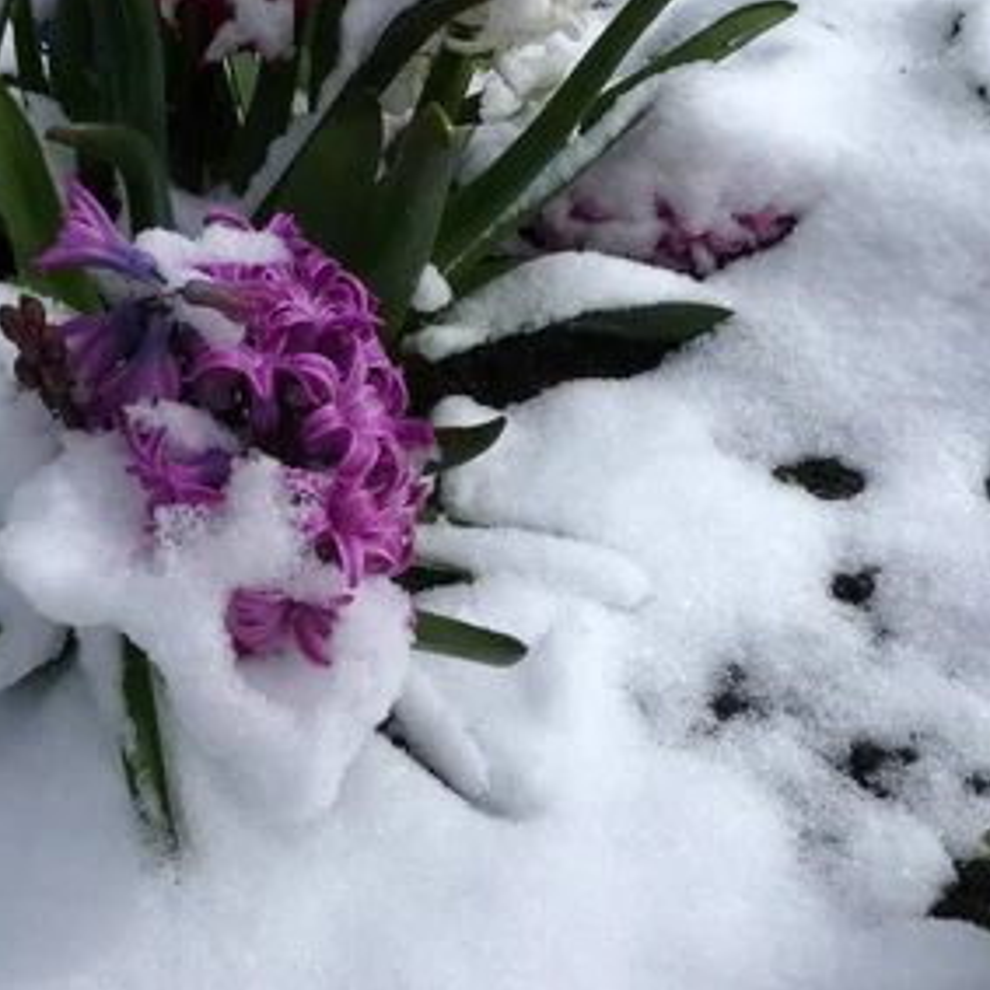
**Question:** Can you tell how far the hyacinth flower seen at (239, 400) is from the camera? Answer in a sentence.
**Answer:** I'd say 73 cm.

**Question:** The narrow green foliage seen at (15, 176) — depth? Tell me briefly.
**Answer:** Close to 82 cm.

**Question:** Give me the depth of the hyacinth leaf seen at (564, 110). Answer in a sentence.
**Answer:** The hyacinth leaf seen at (564, 110) sits about 87 cm away.

